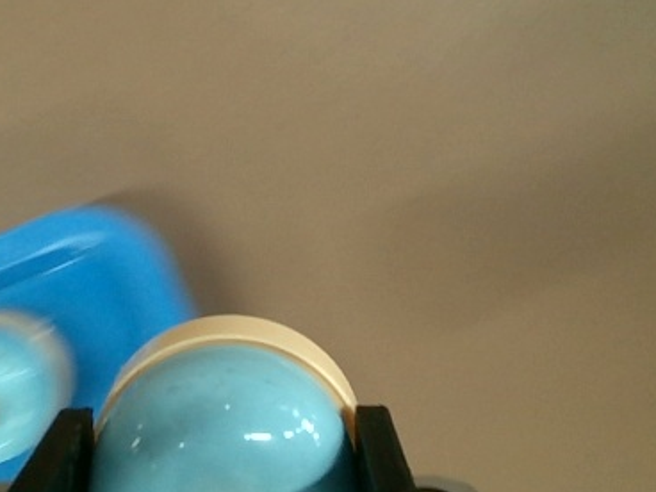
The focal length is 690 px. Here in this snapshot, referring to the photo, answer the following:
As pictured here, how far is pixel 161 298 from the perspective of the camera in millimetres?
276

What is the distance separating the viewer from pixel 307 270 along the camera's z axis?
12.35 inches

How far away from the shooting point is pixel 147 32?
0.285 meters

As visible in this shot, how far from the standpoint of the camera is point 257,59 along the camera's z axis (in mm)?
293

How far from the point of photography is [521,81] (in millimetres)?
309

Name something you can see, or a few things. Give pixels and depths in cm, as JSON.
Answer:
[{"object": "bell", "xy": [225, 459], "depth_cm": 13.2}]

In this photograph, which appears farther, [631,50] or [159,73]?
[631,50]

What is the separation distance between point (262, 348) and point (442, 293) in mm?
188

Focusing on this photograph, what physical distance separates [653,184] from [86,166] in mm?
255

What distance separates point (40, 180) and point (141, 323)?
7.7 centimetres

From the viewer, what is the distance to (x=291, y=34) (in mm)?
293

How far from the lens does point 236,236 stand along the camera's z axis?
0.307 meters

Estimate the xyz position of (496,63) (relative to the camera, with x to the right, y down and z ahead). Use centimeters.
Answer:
(7.4, -8.1, 30.6)

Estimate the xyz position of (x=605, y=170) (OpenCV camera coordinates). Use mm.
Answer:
(125, -35, 321)

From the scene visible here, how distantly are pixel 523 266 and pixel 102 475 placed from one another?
23.3 cm

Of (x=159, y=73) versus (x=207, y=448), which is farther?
(x=159, y=73)

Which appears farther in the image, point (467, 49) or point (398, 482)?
point (467, 49)

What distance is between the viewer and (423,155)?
31.0 centimetres
